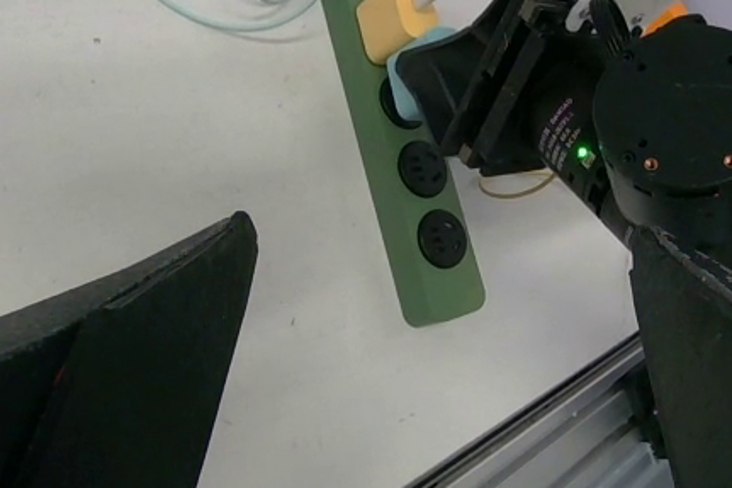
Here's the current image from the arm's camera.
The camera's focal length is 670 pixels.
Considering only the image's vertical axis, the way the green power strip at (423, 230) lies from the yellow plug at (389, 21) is down.
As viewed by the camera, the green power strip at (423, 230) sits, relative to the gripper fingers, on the left.
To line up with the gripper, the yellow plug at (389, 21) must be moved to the right in this image.
